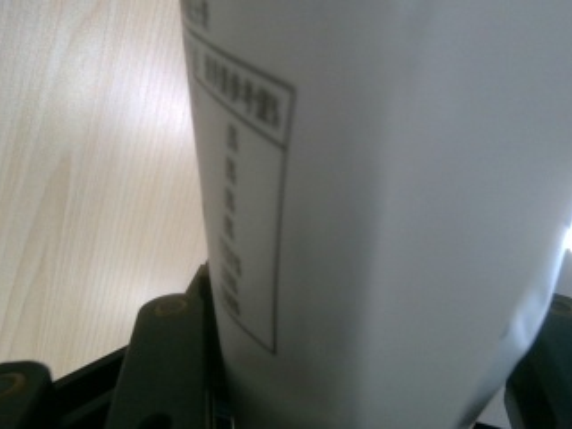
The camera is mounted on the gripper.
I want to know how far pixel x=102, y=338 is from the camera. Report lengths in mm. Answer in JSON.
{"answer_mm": 263}
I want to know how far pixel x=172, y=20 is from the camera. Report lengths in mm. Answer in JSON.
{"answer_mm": 243}
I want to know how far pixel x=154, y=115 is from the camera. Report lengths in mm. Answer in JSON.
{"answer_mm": 253}
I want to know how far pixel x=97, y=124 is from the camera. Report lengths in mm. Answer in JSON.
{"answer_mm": 199}
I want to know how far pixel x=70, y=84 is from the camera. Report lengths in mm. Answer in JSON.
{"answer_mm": 174}
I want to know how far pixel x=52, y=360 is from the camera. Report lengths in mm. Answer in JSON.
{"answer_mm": 215}
